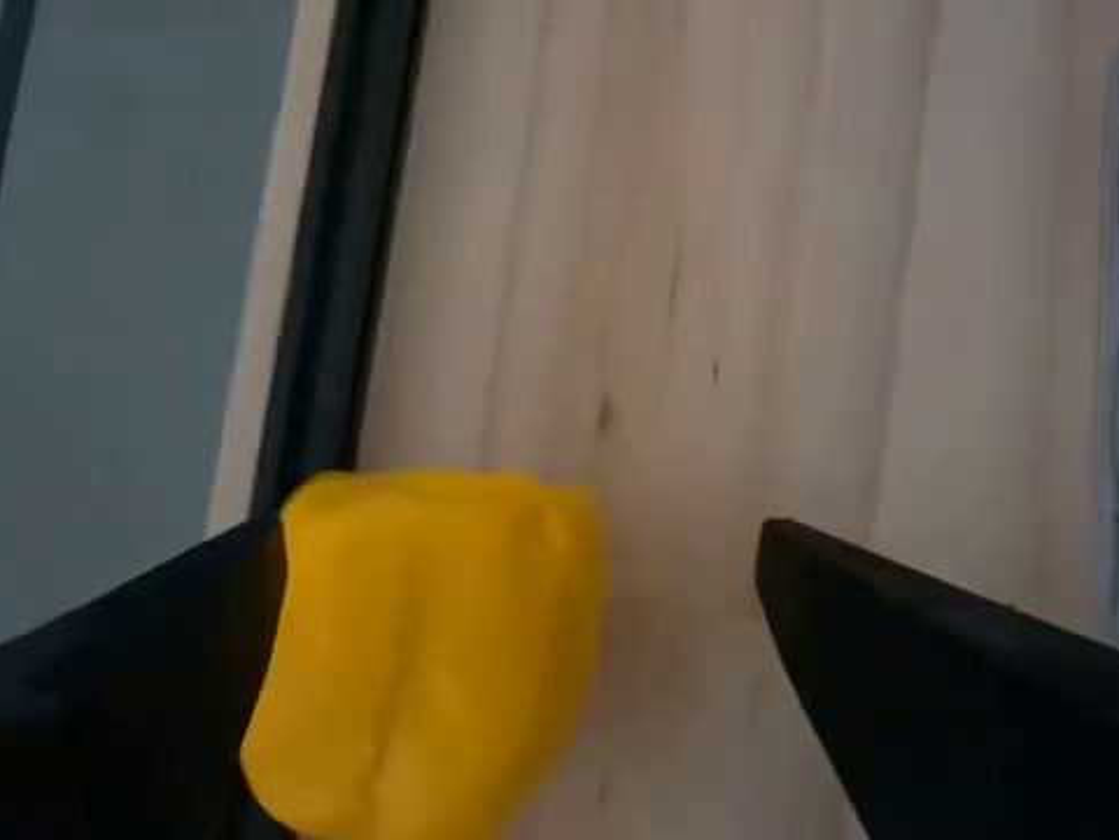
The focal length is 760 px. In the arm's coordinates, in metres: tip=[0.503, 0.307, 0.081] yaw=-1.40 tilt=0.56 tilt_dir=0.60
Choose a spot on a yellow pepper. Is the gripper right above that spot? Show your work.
Yellow pepper: pixel (427, 642)
Where the gripper would land: (568, 555)
Offset right in the image ~ -0.023 m
Offset up in the image ~ -0.015 m
Image right, in the arm's axes = (cos(yaw), sin(yaw)) = (cos(-1.40), sin(-1.40)) = (0.170, -0.985)
Image up, in the arm's axes = (-sin(yaw), cos(yaw)) = (0.985, 0.170)
Move = offset right * image right + offset up * image up = -0.023 * (0.170, -0.985) + (-0.015) * (0.985, 0.170) = (-0.019, 0.020) m
Goal = tip + move = (0.503, 0.307) + (-0.019, 0.020) = (0.484, 0.327) m
Length of the move = sqrt((-0.019)**2 + 0.020**2) = 0.028 m
Lined up (within 0.02 m)? 0.028 >= 0.02, so no
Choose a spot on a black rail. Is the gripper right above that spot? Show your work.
Black rail: pixel (348, 257)
Where the gripper would land: (568, 555)
Offset right in the image ~ -0.061 m
Offset up in the image ~ 0.076 m
Image right, in the arm's axes = (cos(yaw), sin(yaw)) = (cos(-1.40), sin(-1.40)) = (0.170, -0.985)
Image up, in the arm's axes = (-sin(yaw), cos(yaw)) = (0.985, 0.170)
Move = offset right * image right + offset up * image up = -0.061 * (0.170, -0.985) + 0.076 * (0.985, 0.170) = (0.064, 0.073) m
Goal = tip + move = (0.503, 0.307) + (0.064, 0.073) = (0.567, 0.380) m
Length of the move = sqrt(0.064**2 + 0.073**2) = 0.097 m
Lined up (within 0.02 m)? 0.097 >= 0.02, so no
